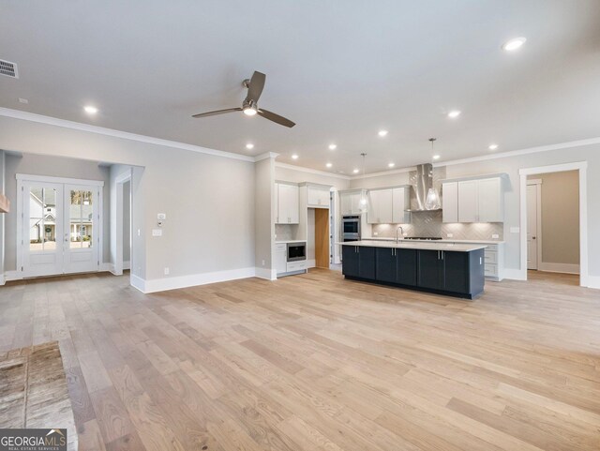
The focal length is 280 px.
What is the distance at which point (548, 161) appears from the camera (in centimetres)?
627

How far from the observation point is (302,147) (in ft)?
20.6

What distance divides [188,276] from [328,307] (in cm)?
325

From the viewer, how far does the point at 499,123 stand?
15.8 ft

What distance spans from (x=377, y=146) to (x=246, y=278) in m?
4.34

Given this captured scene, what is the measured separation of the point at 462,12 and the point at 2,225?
9.23 metres

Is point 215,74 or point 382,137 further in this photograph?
point 382,137

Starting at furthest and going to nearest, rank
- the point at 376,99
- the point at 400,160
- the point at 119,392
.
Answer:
the point at 400,160, the point at 376,99, the point at 119,392

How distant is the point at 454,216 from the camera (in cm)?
722

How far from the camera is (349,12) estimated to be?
2.32 meters

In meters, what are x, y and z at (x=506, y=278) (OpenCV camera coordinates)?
(4.94, 1.28, 6.74)

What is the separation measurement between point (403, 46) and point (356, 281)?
488 centimetres

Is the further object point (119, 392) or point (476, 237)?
point (476, 237)

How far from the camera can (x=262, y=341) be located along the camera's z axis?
321 cm

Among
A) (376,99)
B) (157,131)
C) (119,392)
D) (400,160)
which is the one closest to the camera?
(119,392)

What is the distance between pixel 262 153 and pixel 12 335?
17.2 ft

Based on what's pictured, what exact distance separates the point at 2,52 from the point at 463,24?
441 cm

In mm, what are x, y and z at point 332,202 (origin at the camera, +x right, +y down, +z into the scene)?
(1092, -792, 9531)

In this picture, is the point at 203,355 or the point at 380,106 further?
the point at 380,106

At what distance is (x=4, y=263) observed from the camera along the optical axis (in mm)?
6652

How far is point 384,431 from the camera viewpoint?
5.97 feet

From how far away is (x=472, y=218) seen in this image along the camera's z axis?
6.96 metres

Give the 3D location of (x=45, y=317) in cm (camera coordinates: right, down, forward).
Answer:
(-368, 133, 409)
